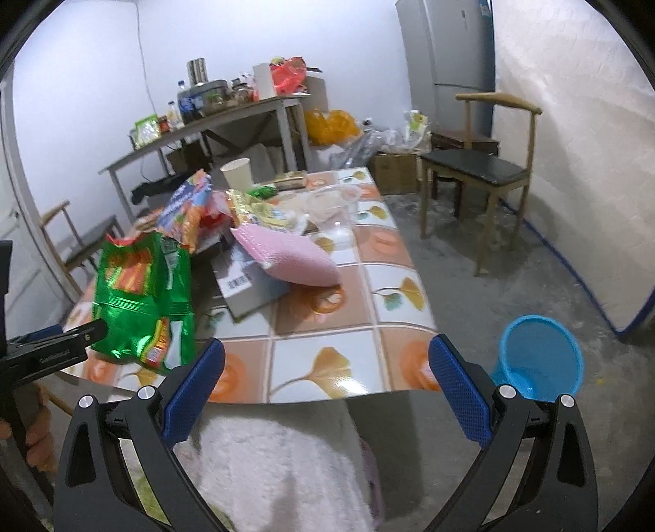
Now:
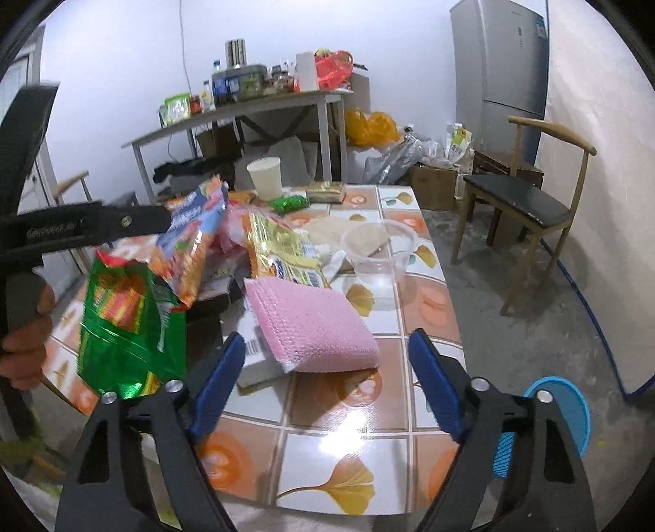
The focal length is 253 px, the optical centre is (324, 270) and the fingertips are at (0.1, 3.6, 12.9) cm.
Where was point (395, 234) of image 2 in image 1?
[349, 199]
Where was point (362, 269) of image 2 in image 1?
[324, 227]
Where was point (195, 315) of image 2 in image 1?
[195, 263]
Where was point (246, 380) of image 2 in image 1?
[238, 310]
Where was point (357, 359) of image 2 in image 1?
[320, 272]
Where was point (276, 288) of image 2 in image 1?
[255, 230]
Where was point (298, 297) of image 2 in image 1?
[273, 235]
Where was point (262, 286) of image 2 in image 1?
[245, 229]
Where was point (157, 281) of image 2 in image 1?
[165, 238]
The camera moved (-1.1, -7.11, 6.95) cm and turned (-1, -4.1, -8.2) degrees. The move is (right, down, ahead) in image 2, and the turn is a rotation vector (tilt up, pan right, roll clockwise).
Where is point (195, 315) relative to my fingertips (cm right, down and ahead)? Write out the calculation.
In image 1: (195, 263)
Lens distortion: too large to triangulate
Depth by eye ≈ 20.4 cm
Right of the camera ≈ -11.7 cm
Down from the camera ≈ 4.1 cm
Offset = (right, down, depth) - fingertips = (-11.7, 4.1, 20.4) - (0.1, 3.6, 12.9) = (-11.8, 0.5, 7.5) cm
If I closed now, would that point be between the fingertips? no
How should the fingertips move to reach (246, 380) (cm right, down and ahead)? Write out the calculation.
In image 1: (238, 310)
Lens distortion: too large to triangulate
Depth by eye ≈ 19.6 cm
Right of the camera ≈ -6.8 cm
Down from the camera ≈ 9.5 cm
Offset = (right, down, depth) - fingertips = (-6.8, 9.5, 19.6) - (0.1, 3.6, 12.9) = (-6.9, 5.9, 6.7) cm
If I closed now, would that point be between the fingertips? no
